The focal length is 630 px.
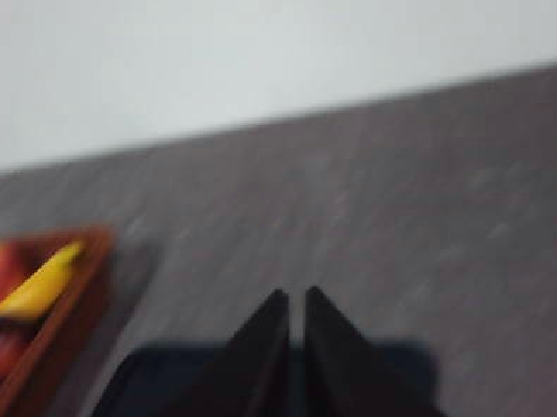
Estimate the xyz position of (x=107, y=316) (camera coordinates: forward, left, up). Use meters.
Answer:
(0.627, 0.164, -0.103)

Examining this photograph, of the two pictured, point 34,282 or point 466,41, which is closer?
point 34,282

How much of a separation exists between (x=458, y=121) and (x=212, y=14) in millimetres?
323

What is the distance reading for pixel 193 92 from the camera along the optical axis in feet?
2.757

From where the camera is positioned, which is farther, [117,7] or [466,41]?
[117,7]

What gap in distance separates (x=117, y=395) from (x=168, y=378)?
0.044m

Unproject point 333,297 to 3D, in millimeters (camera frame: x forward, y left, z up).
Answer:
(536, -46, -74)

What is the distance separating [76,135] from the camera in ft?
3.073

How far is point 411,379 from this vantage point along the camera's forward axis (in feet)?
1.443

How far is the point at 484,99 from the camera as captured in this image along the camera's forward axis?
69.3cm

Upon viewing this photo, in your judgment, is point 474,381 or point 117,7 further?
point 117,7

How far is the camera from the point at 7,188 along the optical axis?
0.958 metres

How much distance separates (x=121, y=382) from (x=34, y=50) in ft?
1.700

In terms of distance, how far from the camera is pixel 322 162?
707mm

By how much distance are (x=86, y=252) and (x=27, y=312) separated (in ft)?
0.232

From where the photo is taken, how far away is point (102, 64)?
0.848m

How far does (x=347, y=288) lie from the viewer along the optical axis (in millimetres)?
539

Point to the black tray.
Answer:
(162, 399)
